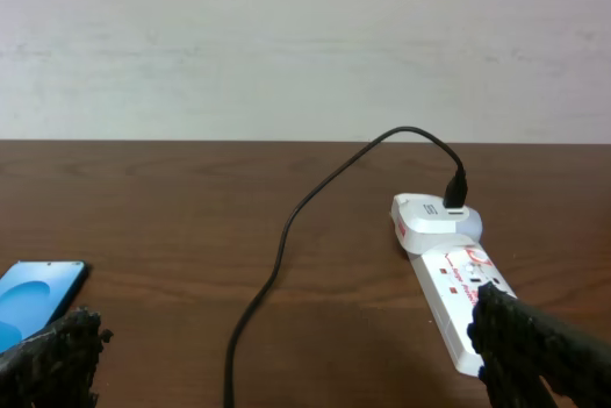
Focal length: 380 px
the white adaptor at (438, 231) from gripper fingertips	11 inches
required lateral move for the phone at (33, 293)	Left
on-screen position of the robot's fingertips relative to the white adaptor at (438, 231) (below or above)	Below
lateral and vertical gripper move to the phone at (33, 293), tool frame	8 inches to the left and 6 inches down
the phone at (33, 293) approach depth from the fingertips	7 inches
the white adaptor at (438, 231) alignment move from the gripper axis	6 inches to the right and 4 inches down
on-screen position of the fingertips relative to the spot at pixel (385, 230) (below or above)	Below
